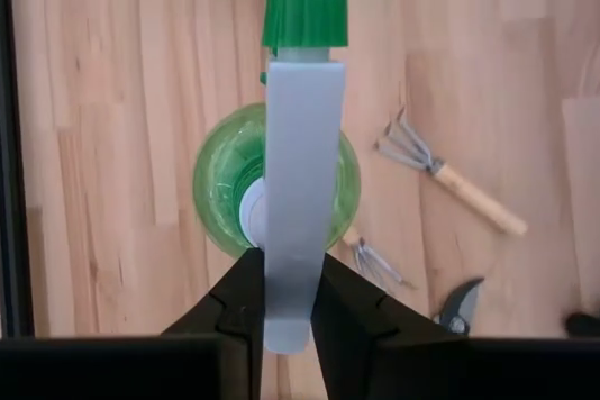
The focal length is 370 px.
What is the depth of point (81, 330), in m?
0.358
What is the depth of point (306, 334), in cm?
9.8
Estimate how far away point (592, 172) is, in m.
0.335
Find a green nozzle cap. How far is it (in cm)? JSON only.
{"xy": [307, 23], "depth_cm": 6.4}
